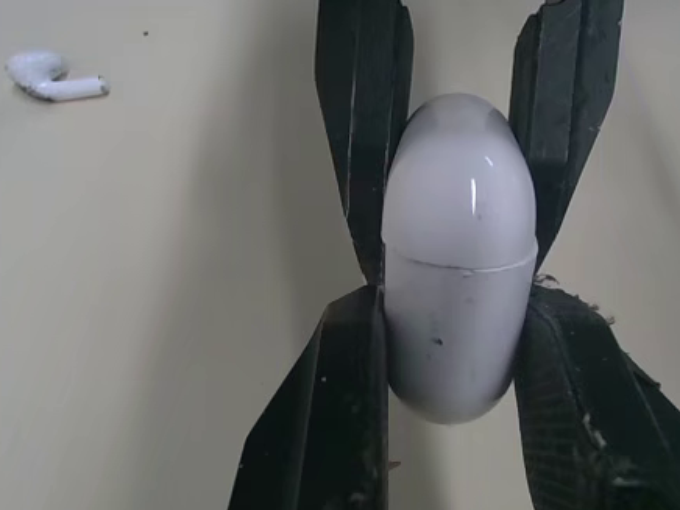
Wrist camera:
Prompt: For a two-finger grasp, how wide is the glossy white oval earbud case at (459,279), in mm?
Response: I'd estimate 20 millimeters.

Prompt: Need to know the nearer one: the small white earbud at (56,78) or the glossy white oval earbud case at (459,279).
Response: The closer one is the glossy white oval earbud case.

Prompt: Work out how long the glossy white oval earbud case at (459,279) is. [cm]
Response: 4.5 centimeters or so.

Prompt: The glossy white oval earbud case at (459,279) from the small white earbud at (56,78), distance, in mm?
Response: Best guess: 190 millimeters.

